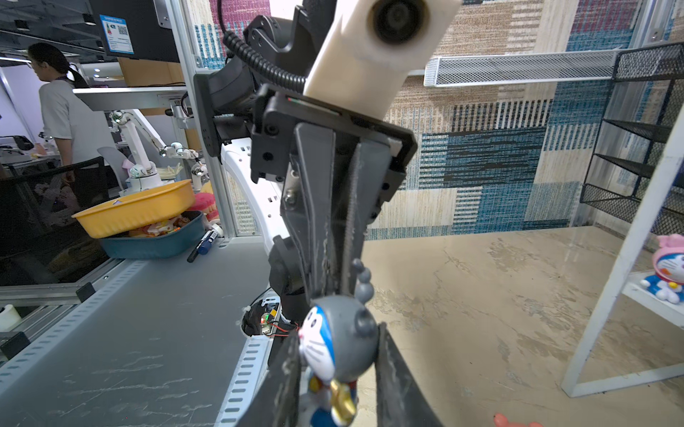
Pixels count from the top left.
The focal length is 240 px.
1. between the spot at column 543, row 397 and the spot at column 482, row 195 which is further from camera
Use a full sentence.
Looking at the spot at column 543, row 397 and the spot at column 482, row 195, the one further back is the spot at column 482, row 195.
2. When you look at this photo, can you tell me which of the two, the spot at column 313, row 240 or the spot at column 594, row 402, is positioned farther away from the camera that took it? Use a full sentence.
Of the spot at column 313, row 240 and the spot at column 594, row 402, the camera is farther from the spot at column 594, row 402.
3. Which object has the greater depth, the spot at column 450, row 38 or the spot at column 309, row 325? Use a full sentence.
In this photo, of the spot at column 450, row 38 and the spot at column 309, row 325, the more distant one is the spot at column 450, row 38.
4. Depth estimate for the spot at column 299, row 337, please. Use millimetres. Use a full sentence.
The distance from the camera to the spot at column 299, row 337 comes out to 90 mm.
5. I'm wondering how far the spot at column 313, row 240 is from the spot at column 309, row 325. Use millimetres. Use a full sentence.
The segment joining the spot at column 309, row 325 and the spot at column 313, row 240 has a length of 34 mm.
